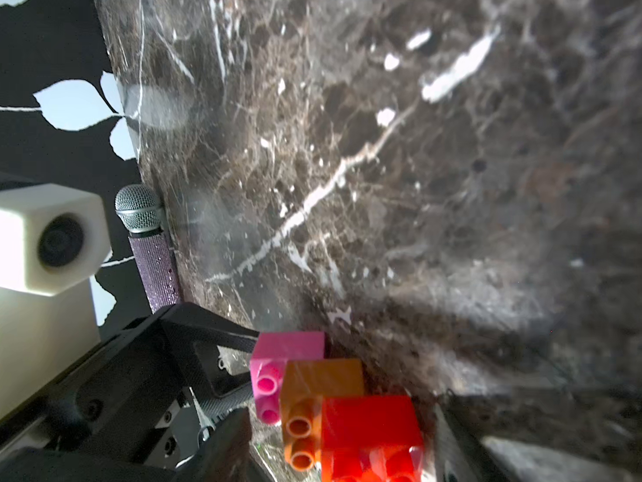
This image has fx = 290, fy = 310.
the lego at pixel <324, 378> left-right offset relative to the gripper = 0.7 cm left
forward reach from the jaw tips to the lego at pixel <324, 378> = 1.8 cm
